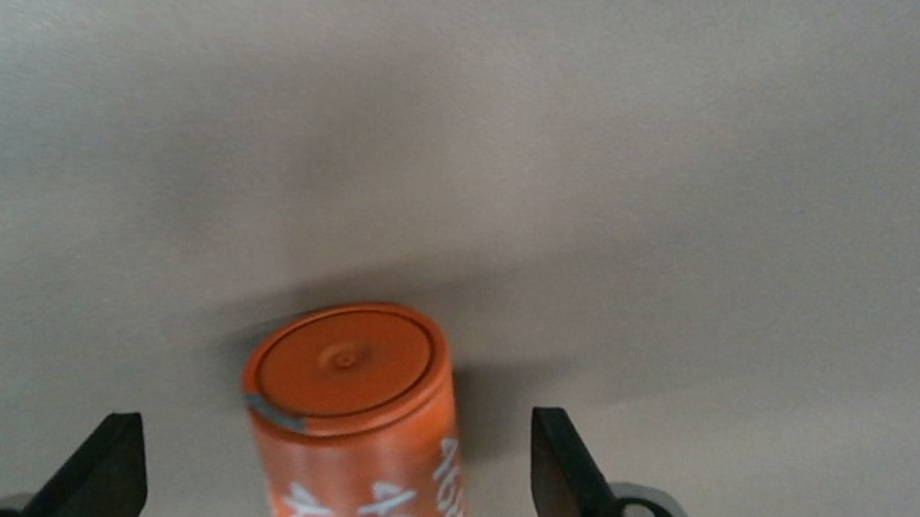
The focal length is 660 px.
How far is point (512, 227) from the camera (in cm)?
15.4
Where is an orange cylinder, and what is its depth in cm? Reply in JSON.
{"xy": [349, 385], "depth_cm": 13.7}
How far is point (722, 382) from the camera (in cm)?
16.9
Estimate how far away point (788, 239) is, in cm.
15.6
